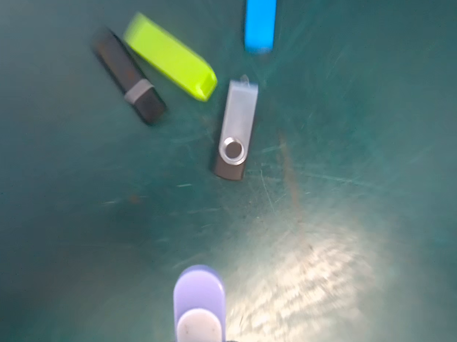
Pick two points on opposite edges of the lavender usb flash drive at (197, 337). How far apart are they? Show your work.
Physical span ≈ 1.6 cm
Edges: (175, 337), (225, 337)
Apparent span = 225 - 175 = 50 px
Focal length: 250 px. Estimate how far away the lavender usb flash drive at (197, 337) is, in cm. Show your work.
Depth = focal length * physical span / apparent span = 250 * 1.6 / 50 = 8.0 cm
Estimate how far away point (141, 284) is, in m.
0.167
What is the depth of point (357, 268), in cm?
15.6
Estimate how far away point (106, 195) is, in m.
0.165
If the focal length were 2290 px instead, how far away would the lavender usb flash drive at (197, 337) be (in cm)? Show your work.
Depth = focal length * physical span / apparent span = 2290 * 1.6 / 50 = 73.3 cm
